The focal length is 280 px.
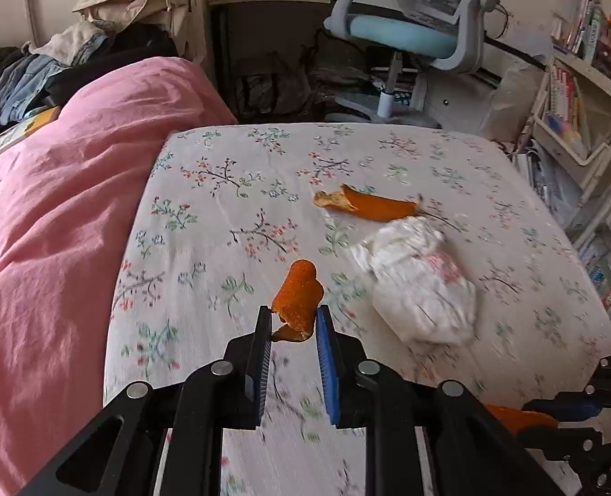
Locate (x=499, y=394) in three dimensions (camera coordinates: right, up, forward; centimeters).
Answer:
(14.5, -10.7, 14.8)

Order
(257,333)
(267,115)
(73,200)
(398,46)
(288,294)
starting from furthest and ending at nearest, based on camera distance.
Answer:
(267,115)
(398,46)
(73,200)
(288,294)
(257,333)

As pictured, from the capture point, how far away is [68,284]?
5.97 inches

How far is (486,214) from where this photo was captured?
26.2 centimetres

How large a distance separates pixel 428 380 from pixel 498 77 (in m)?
0.956

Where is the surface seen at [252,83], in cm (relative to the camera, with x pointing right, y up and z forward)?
(-22.5, 72.4, 105.8)

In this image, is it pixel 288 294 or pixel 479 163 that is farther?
pixel 479 163

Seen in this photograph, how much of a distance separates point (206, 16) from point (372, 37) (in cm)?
54.0

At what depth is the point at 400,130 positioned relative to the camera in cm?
34.3

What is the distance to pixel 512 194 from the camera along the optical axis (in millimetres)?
293

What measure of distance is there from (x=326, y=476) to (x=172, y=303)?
0.493 feet

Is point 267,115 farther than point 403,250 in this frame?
Yes

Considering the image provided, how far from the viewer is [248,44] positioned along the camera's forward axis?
114.4cm

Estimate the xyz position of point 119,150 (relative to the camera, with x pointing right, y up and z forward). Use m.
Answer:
(-0.203, 0.108, 0.244)

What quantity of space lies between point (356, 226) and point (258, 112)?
3.730ft

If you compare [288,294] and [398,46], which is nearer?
[288,294]

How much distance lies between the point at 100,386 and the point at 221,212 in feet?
0.562

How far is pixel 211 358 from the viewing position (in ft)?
0.513

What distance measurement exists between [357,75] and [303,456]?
1.439m

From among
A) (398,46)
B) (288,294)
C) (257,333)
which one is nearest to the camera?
(257,333)

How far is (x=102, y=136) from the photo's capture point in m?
0.237

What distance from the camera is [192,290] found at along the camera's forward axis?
18.4 cm

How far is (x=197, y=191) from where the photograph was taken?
0.803 feet
